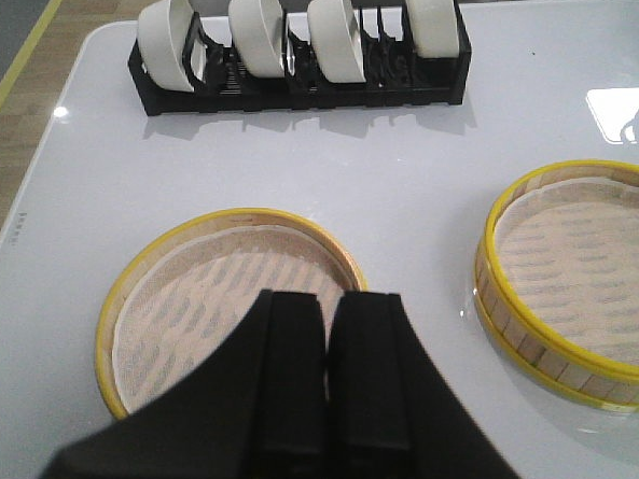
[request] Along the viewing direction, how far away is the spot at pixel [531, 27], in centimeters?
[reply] 74.3
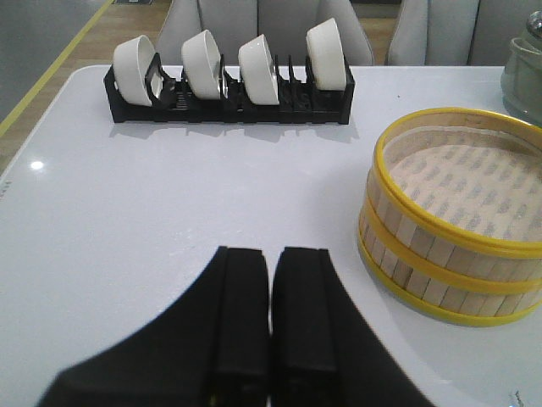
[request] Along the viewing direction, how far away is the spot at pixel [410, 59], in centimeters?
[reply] 97.0
